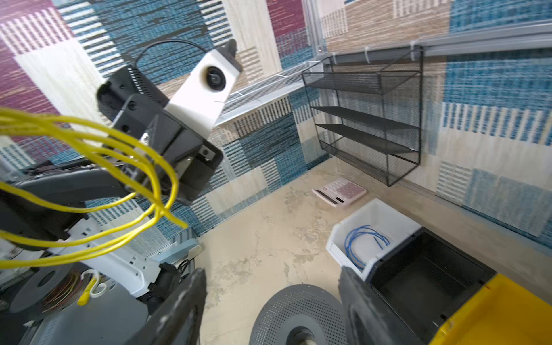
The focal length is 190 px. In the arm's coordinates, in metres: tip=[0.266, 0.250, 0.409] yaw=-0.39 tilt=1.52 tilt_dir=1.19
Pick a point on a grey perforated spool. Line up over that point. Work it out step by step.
Grey perforated spool: at (303, 306)
Spot straight below the gripper: below the picture
Offset right in the picture ≈ -0.032 m
Offset up in the picture ≈ 0.153 m
Picture right, in the arm's axes = (cos(yaw), sin(yaw)) = (cos(-0.39), sin(-0.39)) = (0.925, -0.380)
Picture up, in the arm's axes = (-sin(yaw), cos(yaw)) = (0.380, 0.925)
Move = offset right × picture right + offset up × picture up = -0.032 × (0.925, -0.380) + 0.153 × (0.380, 0.925) = (0.029, 0.154) m
Target = tip + move = (0.266, 0.250) + (0.029, 0.154) = (0.295, 0.404) m
Length of the move = √(0.029² + 0.154²) = 0.157 m
Lined up already (within 0.02 m)? 0.157 ≥ 0.02, so no
